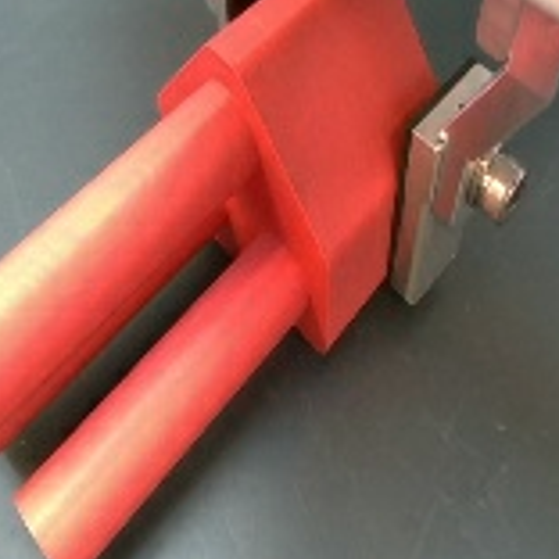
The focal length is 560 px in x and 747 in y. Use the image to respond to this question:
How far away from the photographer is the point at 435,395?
0.129 metres

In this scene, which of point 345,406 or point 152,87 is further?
point 152,87

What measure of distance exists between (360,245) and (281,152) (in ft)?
0.077

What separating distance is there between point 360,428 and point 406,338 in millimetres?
22

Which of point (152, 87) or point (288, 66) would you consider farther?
point (152, 87)

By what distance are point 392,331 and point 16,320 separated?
0.083 meters

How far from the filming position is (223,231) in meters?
0.138

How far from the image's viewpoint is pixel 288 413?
126 millimetres

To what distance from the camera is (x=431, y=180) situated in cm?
10.9

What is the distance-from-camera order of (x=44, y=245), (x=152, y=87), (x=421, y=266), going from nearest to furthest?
(x=44, y=245)
(x=421, y=266)
(x=152, y=87)

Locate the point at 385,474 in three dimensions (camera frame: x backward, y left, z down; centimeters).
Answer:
(-12.0, -2.3, 3.2)

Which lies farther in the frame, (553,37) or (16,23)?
(16,23)

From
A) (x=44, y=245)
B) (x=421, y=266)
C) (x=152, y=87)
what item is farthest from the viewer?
(x=152, y=87)

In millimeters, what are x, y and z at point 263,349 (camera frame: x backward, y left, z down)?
(-120, 3, 11)

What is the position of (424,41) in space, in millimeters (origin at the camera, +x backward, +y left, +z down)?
(-189, -50, -61)

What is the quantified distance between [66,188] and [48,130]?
0.73 inches

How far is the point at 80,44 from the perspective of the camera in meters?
0.180

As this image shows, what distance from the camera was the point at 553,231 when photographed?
6.02 inches

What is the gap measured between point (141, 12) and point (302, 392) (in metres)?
0.117

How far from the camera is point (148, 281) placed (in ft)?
0.369

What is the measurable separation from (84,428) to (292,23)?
0.071 m

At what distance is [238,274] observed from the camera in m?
0.119

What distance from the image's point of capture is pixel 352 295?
125mm
